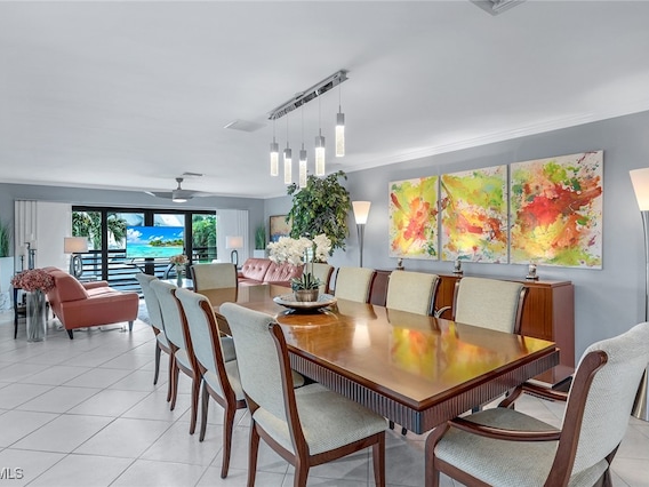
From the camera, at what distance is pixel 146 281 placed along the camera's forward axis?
118 inches

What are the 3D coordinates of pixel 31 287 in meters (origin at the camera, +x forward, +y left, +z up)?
(4.55, 3.49, -0.52)

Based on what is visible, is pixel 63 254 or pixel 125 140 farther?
pixel 63 254

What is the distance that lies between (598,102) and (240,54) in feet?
9.05

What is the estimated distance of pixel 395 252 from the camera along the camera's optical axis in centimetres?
511

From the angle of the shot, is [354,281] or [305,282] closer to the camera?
[305,282]

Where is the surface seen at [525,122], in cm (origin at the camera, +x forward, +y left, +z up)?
(368, -183, 111)

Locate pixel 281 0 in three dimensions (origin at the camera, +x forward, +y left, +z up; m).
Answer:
(1.71, 0.19, 1.06)

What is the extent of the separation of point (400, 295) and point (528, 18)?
1881 millimetres

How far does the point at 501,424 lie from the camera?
170 centimetres

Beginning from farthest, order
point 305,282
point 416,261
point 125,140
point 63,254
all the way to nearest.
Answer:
point 63,254 → point 416,261 → point 125,140 → point 305,282

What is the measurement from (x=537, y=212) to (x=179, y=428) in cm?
353

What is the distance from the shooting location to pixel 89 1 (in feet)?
5.48

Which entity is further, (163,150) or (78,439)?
(163,150)

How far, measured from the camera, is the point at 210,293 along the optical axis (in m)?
3.54

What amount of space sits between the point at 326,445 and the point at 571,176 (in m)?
3.22

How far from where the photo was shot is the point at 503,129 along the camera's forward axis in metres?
3.88

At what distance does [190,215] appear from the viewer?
9.11 m

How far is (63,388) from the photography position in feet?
10.7

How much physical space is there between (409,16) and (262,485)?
243cm

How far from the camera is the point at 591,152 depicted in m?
3.42

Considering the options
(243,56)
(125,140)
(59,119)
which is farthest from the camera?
(125,140)

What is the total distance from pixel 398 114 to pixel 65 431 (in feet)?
11.2
